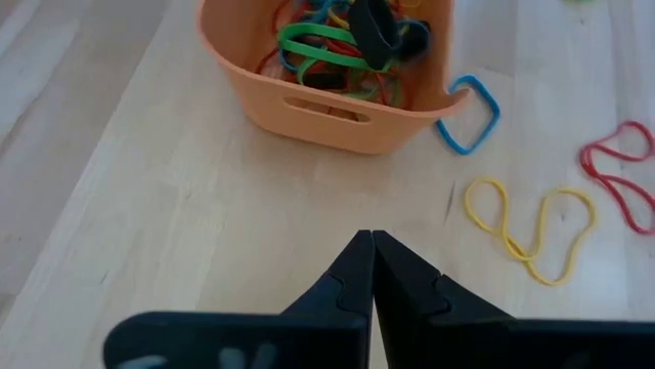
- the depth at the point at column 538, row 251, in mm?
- 230 mm
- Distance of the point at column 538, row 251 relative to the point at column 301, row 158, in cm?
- 18 cm
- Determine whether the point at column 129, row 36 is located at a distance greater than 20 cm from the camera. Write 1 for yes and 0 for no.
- 1
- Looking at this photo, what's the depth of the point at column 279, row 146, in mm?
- 229 mm
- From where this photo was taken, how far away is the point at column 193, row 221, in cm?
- 21 cm
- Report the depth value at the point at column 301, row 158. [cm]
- 23 cm
